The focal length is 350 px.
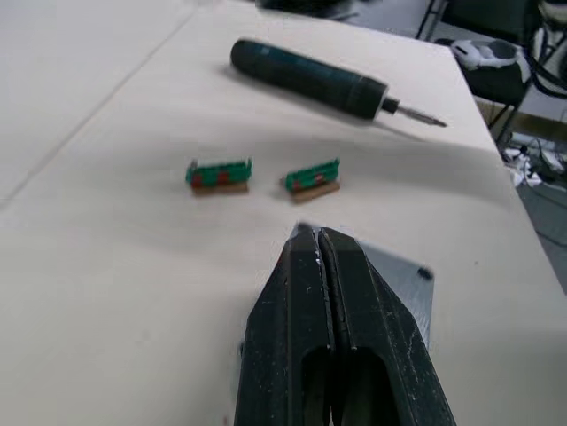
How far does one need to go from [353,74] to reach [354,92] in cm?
1.9

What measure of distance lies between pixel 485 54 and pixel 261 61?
1363mm

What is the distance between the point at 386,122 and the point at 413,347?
12.34 inches

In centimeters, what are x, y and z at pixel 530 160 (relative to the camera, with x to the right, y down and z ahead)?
(99.7, -21.7, 140.7)

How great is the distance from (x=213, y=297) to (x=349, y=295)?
126 mm

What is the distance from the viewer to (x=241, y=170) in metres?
0.239

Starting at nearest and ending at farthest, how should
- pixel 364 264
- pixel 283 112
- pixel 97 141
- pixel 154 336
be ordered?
pixel 364 264 < pixel 154 336 < pixel 97 141 < pixel 283 112

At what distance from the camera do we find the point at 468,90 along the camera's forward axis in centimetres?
43.1

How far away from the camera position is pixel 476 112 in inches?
15.34

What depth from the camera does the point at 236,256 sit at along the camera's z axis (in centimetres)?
20.2

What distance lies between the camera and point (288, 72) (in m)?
0.340

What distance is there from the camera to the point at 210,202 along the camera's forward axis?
23.2cm

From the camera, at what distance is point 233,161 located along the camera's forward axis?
0.266 m

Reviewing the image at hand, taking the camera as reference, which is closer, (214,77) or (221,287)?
(221,287)

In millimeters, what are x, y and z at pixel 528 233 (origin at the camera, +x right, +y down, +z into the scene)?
(179, 15, 255)

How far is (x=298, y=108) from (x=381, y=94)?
79 mm

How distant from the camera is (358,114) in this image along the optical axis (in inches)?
13.16

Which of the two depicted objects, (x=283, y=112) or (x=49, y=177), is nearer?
(x=49, y=177)

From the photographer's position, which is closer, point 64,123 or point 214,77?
point 64,123

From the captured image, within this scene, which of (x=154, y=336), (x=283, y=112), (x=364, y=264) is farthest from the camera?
(x=283, y=112)

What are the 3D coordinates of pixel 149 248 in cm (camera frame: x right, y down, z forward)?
(-7.7, 2.0, 19.6)

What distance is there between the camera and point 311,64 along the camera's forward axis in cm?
33.6

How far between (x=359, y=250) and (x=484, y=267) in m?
0.186
